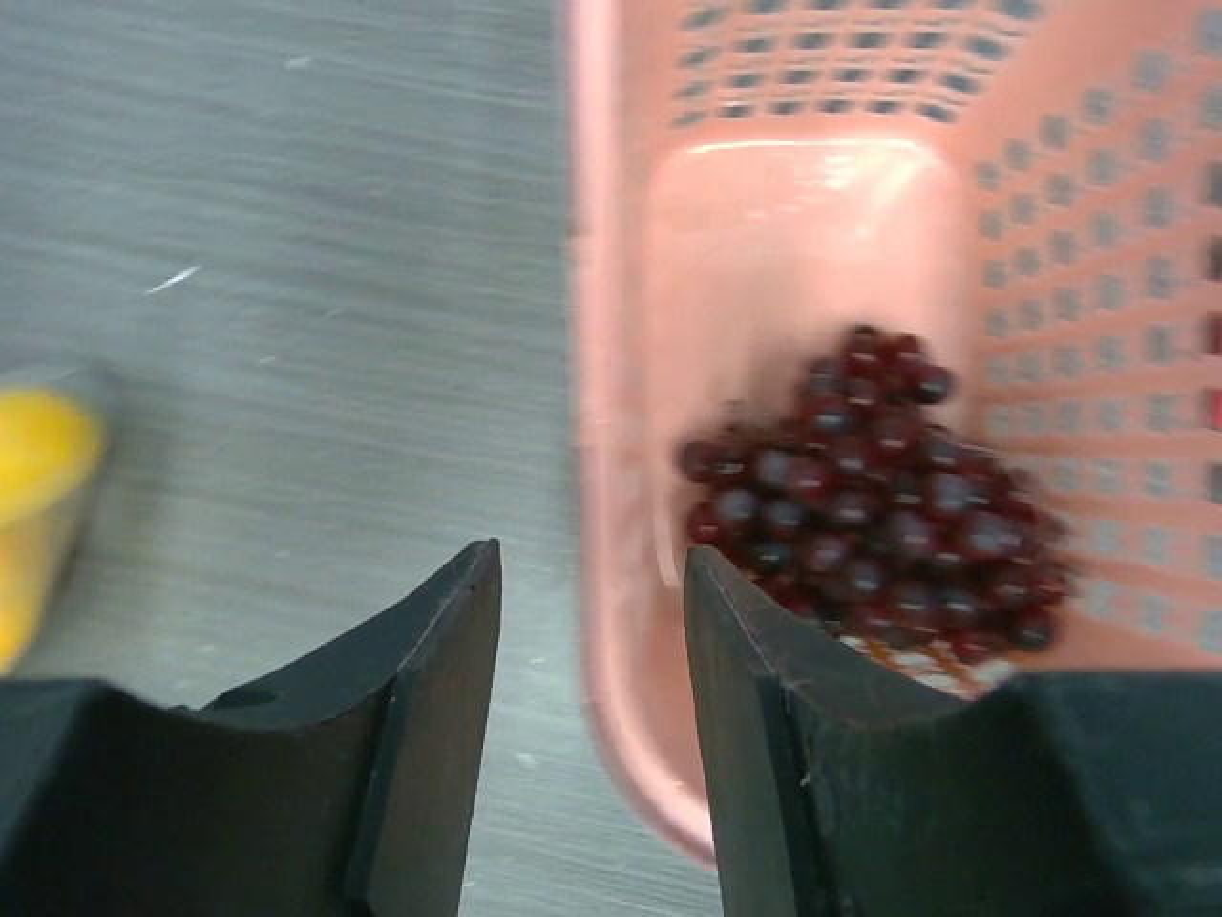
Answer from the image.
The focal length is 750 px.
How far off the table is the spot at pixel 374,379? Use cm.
Approximately 0.0 cm.
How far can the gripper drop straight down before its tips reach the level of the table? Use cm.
Approximately 21.9 cm.
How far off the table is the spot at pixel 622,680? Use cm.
Approximately 17.1 cm.
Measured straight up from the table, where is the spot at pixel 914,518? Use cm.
Approximately 9.7 cm.
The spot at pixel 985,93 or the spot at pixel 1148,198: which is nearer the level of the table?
The spot at pixel 985,93.
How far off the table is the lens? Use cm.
Approximately 36.8 cm.
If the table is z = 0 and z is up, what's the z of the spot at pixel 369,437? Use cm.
Approximately 0.0 cm.
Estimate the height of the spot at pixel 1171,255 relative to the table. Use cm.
Approximately 12.5 cm.
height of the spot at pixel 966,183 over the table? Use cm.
Approximately 1.8 cm.
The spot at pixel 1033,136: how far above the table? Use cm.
Approximately 6.5 cm.
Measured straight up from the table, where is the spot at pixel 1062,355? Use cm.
Approximately 7.2 cm.
